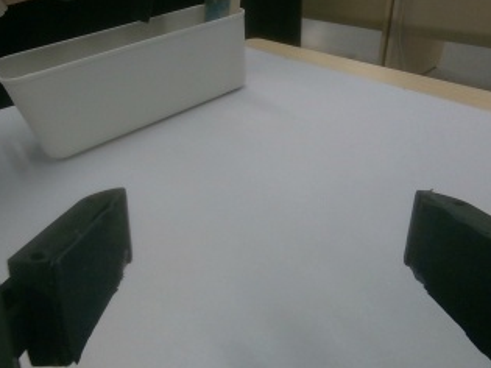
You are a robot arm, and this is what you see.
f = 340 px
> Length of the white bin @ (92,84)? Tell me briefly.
That's around 25.5 cm.
